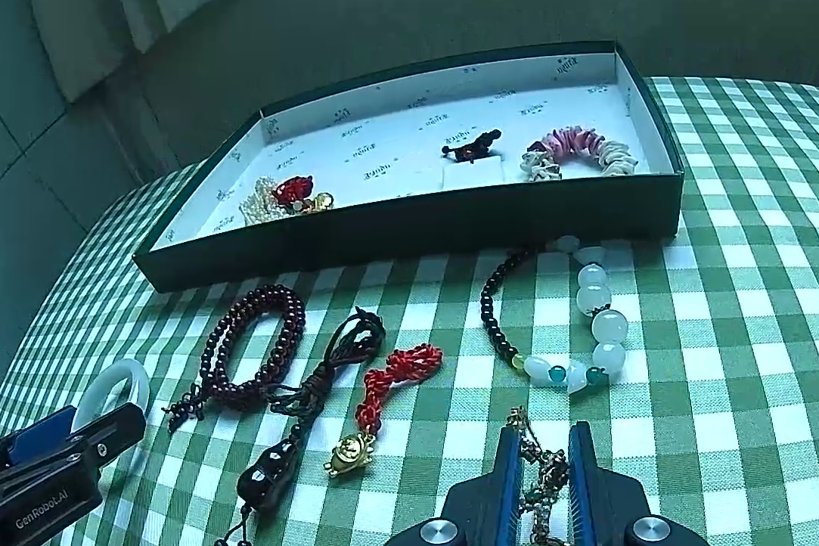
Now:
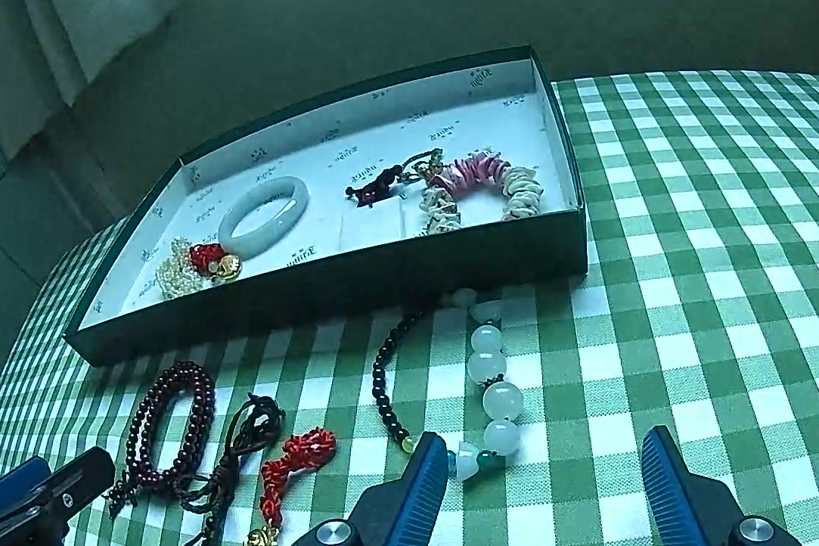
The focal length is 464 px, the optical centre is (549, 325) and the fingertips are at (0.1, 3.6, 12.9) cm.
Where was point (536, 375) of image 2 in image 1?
[635, 312]
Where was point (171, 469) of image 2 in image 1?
[253, 380]
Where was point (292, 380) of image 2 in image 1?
[393, 304]
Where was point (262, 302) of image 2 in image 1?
[358, 235]
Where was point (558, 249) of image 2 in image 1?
[657, 206]
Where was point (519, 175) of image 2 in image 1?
[616, 147]
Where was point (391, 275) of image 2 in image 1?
[496, 218]
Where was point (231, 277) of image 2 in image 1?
[326, 208]
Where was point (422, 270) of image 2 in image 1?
[527, 216]
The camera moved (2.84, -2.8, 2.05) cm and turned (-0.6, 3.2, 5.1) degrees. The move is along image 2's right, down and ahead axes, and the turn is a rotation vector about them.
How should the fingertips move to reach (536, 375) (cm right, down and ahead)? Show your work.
Match in image 1: (635, 312)
Lens distortion: small
With the camera's turn undone = (635, 312) rotated by (0.6, -3.2, -5.1) degrees = (607, 301)
Disparity in y = 301 - 375 = -74 px
Pixels from centre = 301 - 325 = -24 px
Depth = (focal length · move down - pixels from centre · move ahead) / disparity = (464 · (-2.8) - (-24) · 2.05) / (-74) = (-1299.2 - (-49.2)) / (-74) = -1250 / (-74) = 16.9 cm
Right of the camera = (x - centre x) · depth / focal length = (536 - 549) · 16.9 / 464 = -0.5 cm
Down from the camera = (y - centre y) · depth / focal length = (375 - 325) · 16.9 / 464 = 1.8 cm
From the fingertips = (right, down, depth) - fingertips = (-0.5, 1.8, 16.9) - (0.1, 3.6, 12.9) = (-0.6, -1.8, 4.0) cm
Between the fingers? no
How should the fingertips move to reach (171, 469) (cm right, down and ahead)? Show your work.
Match in image 1: (253, 380)
Lens distortion: too large to triangulate
Estimated depth ≈ 14.0 cm
Right of the camera ≈ -16.1 cm
Down from the camera ≈ 6.1 cm
From the fingertips = (right, down, depth) - fingertips = (-16.1, 6.1, 14.0) - (0.1, 3.6, 12.9) = (-16.2, 2.5, 1.1) cm
Between the fingers? no
